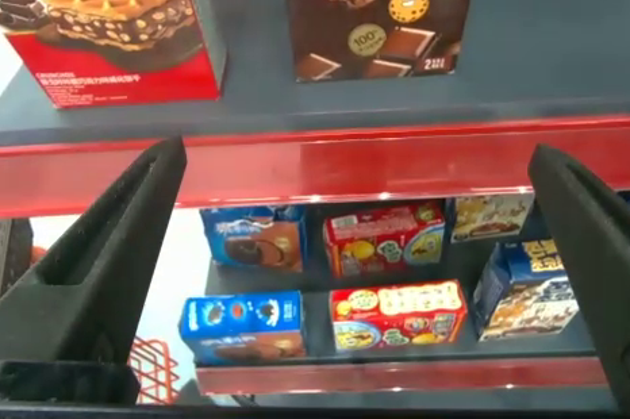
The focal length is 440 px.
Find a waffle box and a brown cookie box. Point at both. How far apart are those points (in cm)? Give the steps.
Waffle box: at (106, 14), depth ≈ 20.4 cm
Brown cookie box: at (383, 0), depth ≈ 21.0 cm
Offset across the image ≈ 13.0 cm
Depth offset = 21.0 - 20.4 = 0.6 cm
Total distance = √(offset across the image² + depth offset²) = √(13.0² + 0.6²) = 13.0 cm
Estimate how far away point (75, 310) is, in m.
0.075
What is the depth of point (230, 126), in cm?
23.1
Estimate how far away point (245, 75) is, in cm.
25.5
